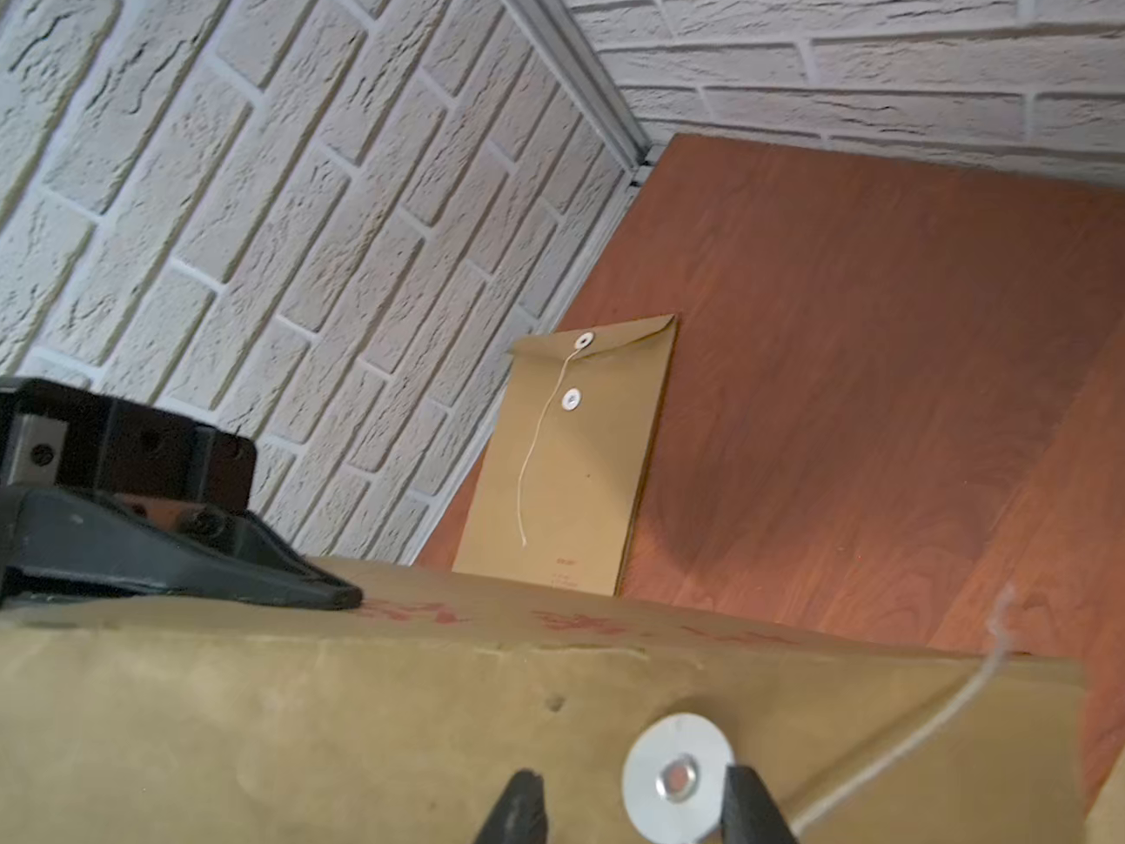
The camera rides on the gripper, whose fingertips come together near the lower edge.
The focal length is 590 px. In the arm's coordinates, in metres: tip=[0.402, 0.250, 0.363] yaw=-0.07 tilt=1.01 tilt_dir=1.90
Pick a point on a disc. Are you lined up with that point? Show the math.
Disc: at (676, 766)
Spot straight below the gripper: (933, 775)
Offset right in the image ≈ -0.014 m
Offset up in the image ≈ 0.006 m
Image right, in the arm's axes = (cos(yaw), sin(yaw)) = (cos(-0.07), sin(-0.07)) = (0.998, -0.070)
Image up, in the arm's axes = (-sin(yaw), cos(yaw)) = (0.070, 0.998)
Move = offset right × image right + offset up × image up = -0.014 × (0.998, -0.070) + 0.006 × (0.070, 0.998) = (-0.014, 0.007) m
Goal = tip + move = (0.402, 0.250) + (-0.014, 0.007) = (0.388, 0.257) m
Length of the move = √((-0.014)² + 0.007²) = 0.016 m
Lined up (within 0.02 m)? 0.016 < 0.02, so yes
